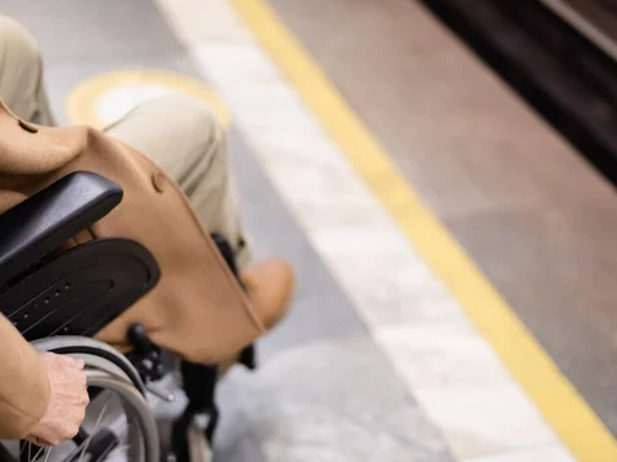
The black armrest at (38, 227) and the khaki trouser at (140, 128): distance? approx. 0.38 m
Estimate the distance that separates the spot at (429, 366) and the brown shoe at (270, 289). approx. 0.40 m
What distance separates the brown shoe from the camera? approx. 2.19 m
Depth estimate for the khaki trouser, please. approx. 1.86 m
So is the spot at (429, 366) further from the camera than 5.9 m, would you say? no
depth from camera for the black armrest approx. 1.53 m
